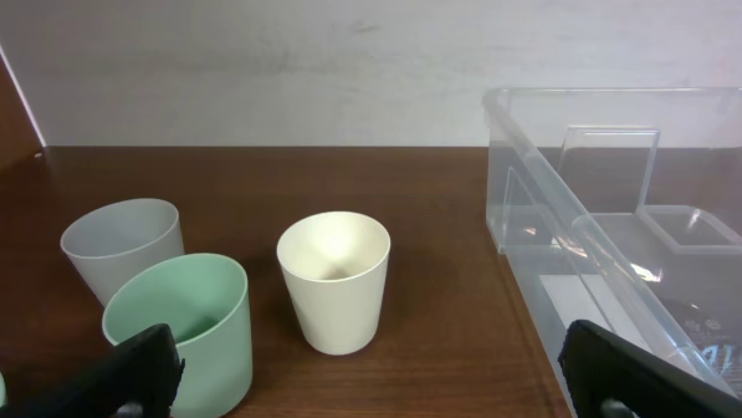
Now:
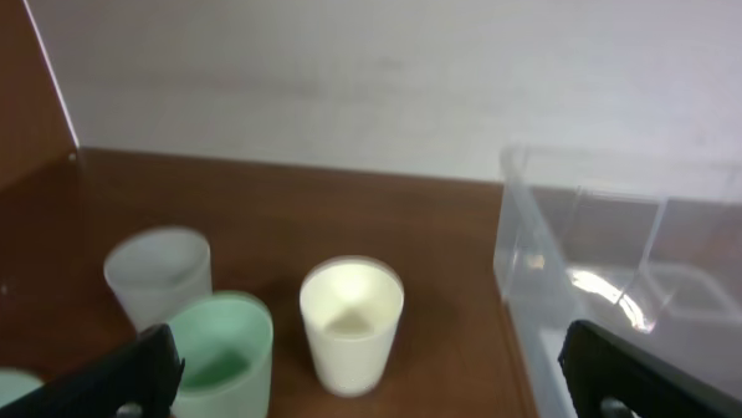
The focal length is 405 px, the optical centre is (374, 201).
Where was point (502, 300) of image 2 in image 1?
[499, 253]
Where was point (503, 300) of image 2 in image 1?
[500, 253]
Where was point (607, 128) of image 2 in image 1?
[590, 81]
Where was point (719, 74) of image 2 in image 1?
[698, 13]
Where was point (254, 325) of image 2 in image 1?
[225, 277]
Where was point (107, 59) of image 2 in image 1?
[67, 48]
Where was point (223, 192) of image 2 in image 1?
[198, 176]
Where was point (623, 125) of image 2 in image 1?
[606, 75]
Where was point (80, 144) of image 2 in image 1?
[46, 145]
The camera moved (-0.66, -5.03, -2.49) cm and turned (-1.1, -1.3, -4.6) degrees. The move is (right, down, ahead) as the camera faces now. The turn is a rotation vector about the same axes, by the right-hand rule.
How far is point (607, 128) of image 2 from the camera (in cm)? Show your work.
In image 1: (590, 81)
Lens distortion: small
Corrected for the turn = (590, 81) rotated by (1.1, 1.3, 4.6) degrees = (613, 89)
Shift in y = 89 - 128 = -39 px
Pixels from centre = 89 - 201 = -112 px
Depth = (focal length * move down - pixels from centre * move ahead) / shift = (405 * (-5.03) - (-112) * (-2.49)) / (-39) = (-2037.15 - 278.88) / (-39) = -2316.03 / (-39) = 59.4 cm
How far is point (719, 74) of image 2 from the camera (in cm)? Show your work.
In image 1: (698, 13)
Lens distortion: small
Corrected for the turn = (698, 13) rotated by (1.1, 1.3, 4.6) degrees = (731, 28)
Shift in y = 28 - 74 = -46 px
Pixels from centre = 28 - 201 = -173 px
Depth = (focal length * move down - pixels from centre * move ahead) / shift = (405 * (-5.03) - (-173) * (-2.49)) / (-46) = (-2037.15 - 430.77) / (-46) = -2467.92 / (-46) = 53.7 cm
